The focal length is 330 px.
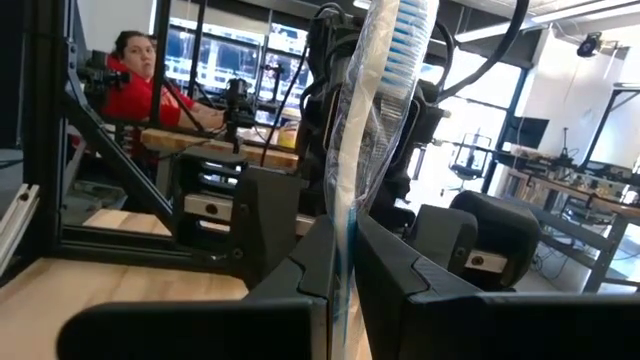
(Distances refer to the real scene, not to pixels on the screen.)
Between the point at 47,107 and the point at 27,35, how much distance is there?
0.082 meters

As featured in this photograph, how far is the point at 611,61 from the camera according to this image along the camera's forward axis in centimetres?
428.0

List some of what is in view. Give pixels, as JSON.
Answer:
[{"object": "clear wrapper", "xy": [365, 131]}]

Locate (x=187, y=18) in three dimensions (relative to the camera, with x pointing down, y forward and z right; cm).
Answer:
(-158.5, 323.8, -131.1)

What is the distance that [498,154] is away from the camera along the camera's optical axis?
12.859 ft

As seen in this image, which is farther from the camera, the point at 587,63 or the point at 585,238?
the point at 587,63

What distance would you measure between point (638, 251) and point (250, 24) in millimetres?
4500

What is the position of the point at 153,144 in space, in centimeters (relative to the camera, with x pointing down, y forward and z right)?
(-13.7, 138.9, -70.7)

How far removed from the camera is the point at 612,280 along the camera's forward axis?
8.568 ft

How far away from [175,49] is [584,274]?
413.3 cm

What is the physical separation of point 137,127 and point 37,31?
1136 millimetres

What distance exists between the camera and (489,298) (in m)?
0.039

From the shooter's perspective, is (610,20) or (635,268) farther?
(610,20)

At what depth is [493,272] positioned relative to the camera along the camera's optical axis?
178 mm

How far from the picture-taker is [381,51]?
0.385 ft

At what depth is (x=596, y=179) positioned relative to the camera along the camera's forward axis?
3012 mm

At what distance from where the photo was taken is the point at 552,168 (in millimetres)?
3310

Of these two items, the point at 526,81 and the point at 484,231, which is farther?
the point at 526,81
